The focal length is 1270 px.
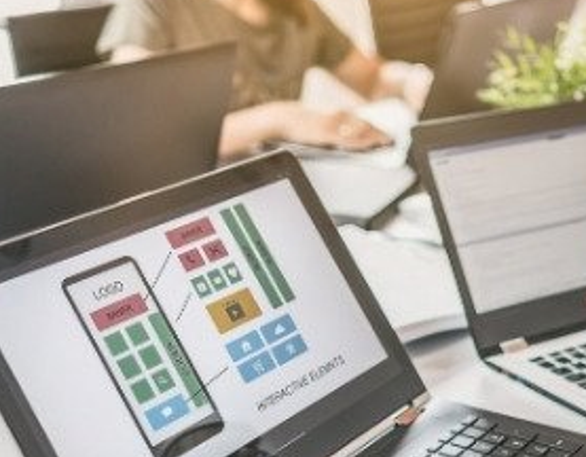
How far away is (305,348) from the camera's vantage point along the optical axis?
110 cm

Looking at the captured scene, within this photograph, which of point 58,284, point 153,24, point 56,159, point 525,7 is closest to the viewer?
point 58,284

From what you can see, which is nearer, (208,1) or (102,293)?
(102,293)

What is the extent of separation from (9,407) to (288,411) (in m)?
0.24

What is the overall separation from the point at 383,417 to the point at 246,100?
5.31 feet

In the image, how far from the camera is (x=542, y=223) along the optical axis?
1.36 m

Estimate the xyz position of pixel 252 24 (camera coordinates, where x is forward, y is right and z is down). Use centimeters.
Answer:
(275, -9, -44)

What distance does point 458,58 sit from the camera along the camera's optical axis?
1.99 m

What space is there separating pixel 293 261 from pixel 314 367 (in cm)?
10

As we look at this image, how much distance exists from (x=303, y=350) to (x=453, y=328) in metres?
0.33

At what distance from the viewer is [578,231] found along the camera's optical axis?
4.52 ft

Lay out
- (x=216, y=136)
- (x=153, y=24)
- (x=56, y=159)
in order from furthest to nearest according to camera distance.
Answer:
(x=153, y=24) > (x=216, y=136) > (x=56, y=159)

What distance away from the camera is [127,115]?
138 cm

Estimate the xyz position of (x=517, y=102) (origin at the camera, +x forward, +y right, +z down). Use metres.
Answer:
(1.78, 0.32, -0.18)

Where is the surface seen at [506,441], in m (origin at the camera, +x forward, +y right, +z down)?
(1.09, 0.18, 0.18)

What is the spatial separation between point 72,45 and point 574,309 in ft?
5.03

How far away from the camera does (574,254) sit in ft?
4.48

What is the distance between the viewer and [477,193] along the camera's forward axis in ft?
4.43

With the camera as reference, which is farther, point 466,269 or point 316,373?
point 466,269

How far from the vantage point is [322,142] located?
2211 mm

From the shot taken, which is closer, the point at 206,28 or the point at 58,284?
the point at 58,284

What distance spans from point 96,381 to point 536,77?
1.00 metres

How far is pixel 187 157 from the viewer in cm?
149
